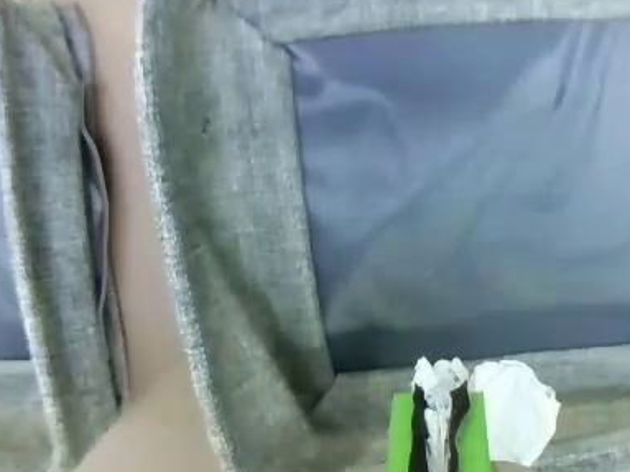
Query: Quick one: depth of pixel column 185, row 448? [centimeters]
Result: Roughly 31.1 centimetres
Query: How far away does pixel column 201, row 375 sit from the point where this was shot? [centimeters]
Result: Roughly 20.2 centimetres
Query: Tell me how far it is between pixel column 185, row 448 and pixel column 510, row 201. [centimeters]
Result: Roughly 21.5 centimetres
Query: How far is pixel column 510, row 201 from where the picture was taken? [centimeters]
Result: Roughly 25.3 centimetres
